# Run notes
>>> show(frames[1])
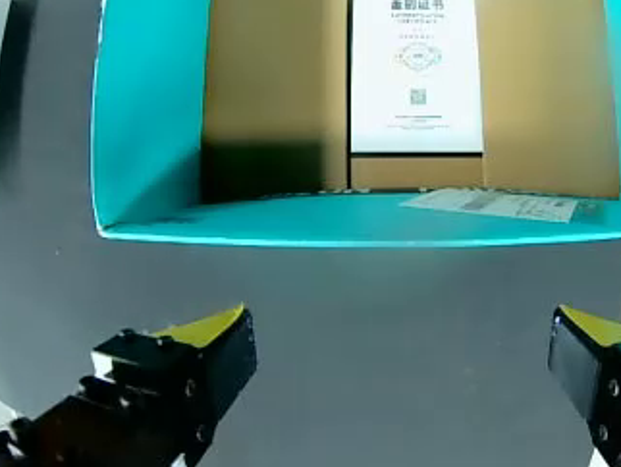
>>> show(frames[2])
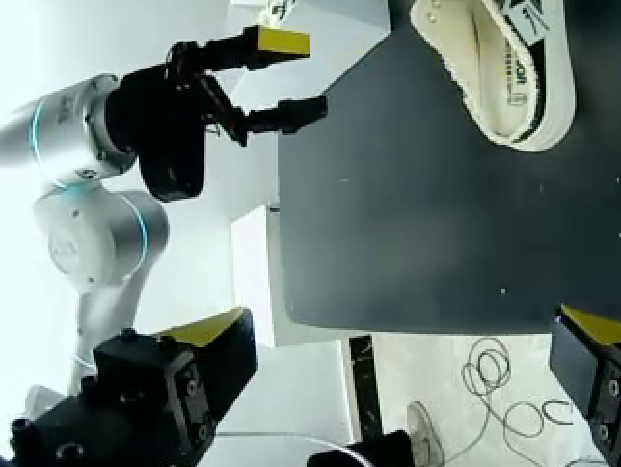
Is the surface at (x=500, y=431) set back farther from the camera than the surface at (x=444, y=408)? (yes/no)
no

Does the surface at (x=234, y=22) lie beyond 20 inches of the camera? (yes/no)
yes

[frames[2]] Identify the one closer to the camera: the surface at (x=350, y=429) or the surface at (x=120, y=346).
surface at (x=120, y=346)

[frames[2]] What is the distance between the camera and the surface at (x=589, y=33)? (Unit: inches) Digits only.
9.4

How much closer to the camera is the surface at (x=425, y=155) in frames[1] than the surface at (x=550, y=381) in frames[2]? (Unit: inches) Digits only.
26.4

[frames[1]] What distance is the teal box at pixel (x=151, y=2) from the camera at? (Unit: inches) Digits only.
10.1

